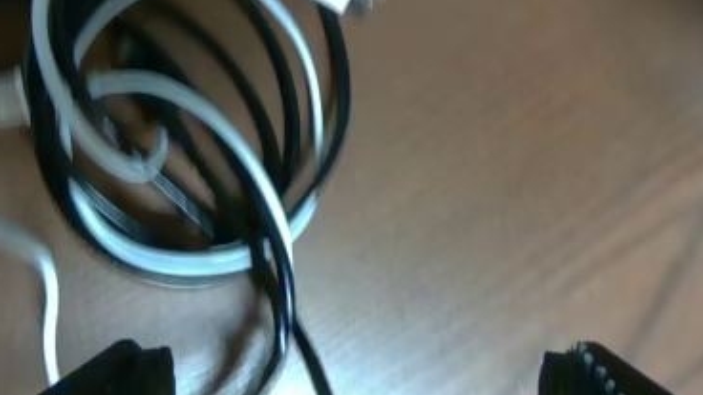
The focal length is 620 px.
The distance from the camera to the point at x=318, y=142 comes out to 211mm.
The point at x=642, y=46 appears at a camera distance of 254mm.
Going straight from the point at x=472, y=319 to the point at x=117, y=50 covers 155mm.
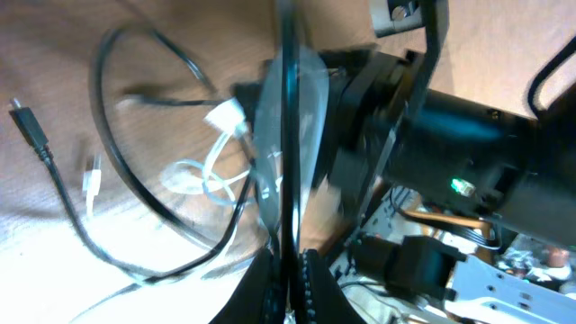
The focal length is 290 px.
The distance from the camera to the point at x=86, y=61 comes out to 231mm.
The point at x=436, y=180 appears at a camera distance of 146mm.
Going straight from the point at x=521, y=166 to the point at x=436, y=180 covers 35mm.
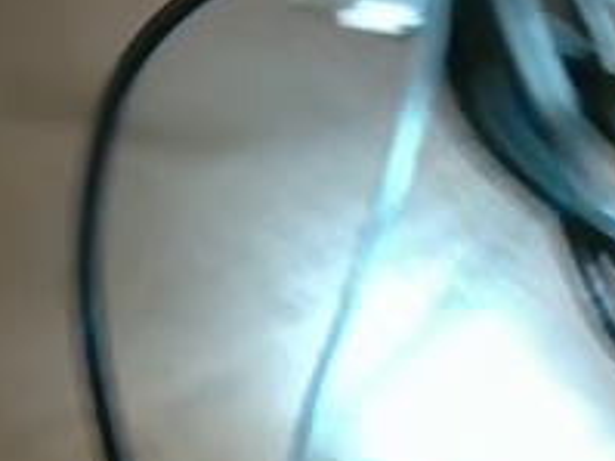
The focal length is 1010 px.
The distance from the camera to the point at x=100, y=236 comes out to 241mm.
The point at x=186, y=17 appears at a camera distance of 228mm.
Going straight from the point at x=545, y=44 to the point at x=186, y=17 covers 84mm.
